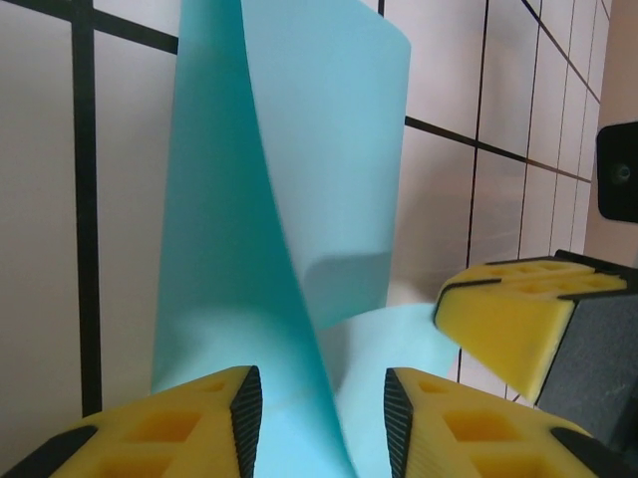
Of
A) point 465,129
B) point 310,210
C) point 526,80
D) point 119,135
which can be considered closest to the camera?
point 119,135

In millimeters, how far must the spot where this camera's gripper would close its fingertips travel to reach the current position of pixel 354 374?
67

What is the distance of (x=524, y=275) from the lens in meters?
0.151

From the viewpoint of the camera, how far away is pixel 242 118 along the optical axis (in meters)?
0.105

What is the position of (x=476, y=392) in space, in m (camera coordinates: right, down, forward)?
(0.031, 0.029, 0.076)

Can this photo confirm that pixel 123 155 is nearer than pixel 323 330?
Yes

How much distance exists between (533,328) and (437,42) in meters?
0.130

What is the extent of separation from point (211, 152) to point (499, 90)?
0.210 metres

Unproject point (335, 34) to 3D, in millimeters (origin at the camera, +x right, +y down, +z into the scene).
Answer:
(6, -68, 128)

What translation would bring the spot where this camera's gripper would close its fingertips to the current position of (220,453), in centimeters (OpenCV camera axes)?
(-1.8, 0.2, -2.7)

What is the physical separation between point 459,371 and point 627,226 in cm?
46.7

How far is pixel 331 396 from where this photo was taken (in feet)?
0.479

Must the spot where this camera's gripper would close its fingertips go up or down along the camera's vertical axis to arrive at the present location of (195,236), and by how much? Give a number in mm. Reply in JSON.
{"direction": "up", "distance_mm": 35}

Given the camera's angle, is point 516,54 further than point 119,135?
Yes

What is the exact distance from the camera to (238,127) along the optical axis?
0.105 metres

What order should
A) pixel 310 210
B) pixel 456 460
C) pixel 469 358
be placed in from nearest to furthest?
pixel 456 460
pixel 310 210
pixel 469 358

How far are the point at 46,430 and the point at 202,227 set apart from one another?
5.3 cm

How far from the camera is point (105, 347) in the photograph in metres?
0.085

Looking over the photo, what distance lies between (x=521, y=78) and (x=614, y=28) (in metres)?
0.409

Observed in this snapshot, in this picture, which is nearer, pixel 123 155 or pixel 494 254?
pixel 123 155

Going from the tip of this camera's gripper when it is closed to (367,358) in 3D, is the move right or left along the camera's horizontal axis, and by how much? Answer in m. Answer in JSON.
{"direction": "right", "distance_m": 0.019}

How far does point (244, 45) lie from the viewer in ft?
0.340

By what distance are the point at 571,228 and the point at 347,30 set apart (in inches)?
16.71

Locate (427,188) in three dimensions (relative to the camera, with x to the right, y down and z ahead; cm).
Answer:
(5.1, -2.5, 18.4)

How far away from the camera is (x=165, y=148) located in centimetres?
9.1

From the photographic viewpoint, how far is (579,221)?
47.8 cm

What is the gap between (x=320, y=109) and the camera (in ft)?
0.415
